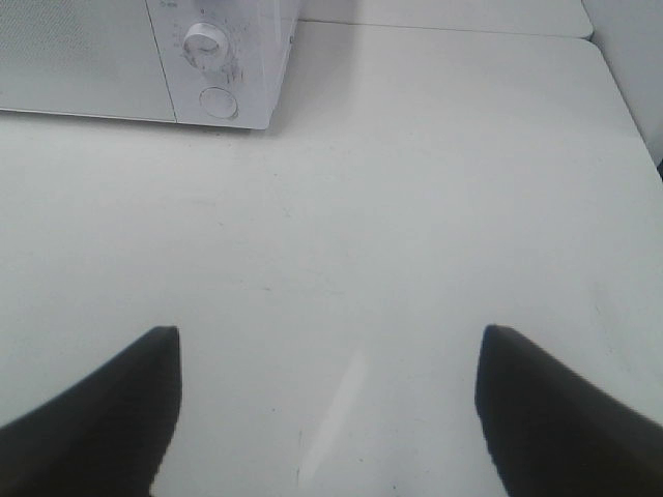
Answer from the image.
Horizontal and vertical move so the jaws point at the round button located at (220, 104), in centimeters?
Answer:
9.9 cm to the left; 0.6 cm up
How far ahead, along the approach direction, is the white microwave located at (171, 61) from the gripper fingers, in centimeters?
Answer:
About 39.2 cm
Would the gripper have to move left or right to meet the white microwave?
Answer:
Left
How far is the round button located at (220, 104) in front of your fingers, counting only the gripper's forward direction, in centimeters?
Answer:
About 40.9 cm
